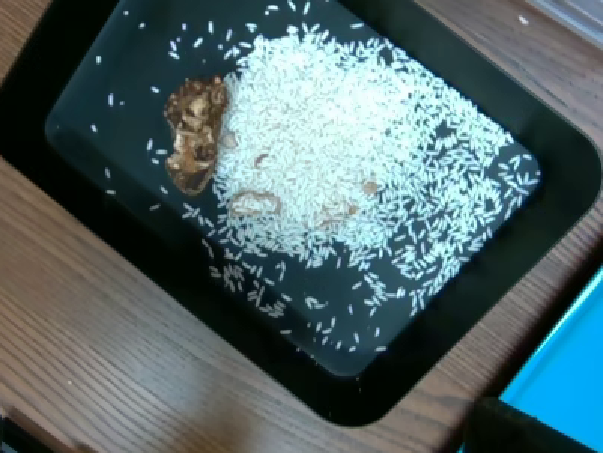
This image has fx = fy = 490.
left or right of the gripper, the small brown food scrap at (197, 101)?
left
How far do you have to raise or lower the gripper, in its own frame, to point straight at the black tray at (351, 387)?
5.1 inches down
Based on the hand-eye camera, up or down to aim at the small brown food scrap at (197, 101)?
up
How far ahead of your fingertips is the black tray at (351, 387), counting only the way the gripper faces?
about 6.0 inches
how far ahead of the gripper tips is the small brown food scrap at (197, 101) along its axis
about 7.5 inches
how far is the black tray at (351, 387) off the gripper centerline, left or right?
2.7 inches to the right
